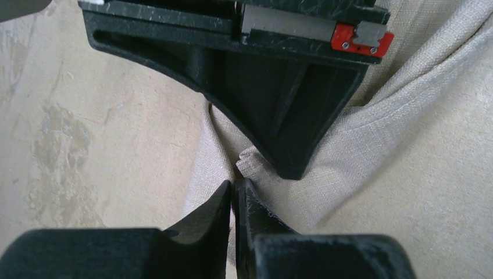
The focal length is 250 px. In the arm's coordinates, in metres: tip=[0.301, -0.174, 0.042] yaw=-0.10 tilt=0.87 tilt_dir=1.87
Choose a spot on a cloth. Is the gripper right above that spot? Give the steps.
Cloth: at (442, 28)
Going straight down, the gripper lands at: (248, 179)
Gap right in the picture ≈ 0.101 m
Gap up in the picture ≈ 0.081 m
Picture right, in the arm's axes = (cos(yaw), sin(yaw)) = (cos(-0.10), sin(-0.10)) = (0.995, -0.100)
Picture up, in the arm's axes = (-sin(yaw), cos(yaw)) = (0.100, 0.995)
Move = gap right × picture right + gap up × picture up = 0.101 × (0.995, -0.100) + 0.081 × (0.100, 0.995) = (0.109, 0.070) m
New position = tip + move = (0.301, -0.174) + (0.109, 0.070) = (0.410, -0.104) m
Distance to move = √(0.109² + 0.070²) = 0.130 m
Lined up (within 0.02 m)? 0.130 ≥ 0.02, so no
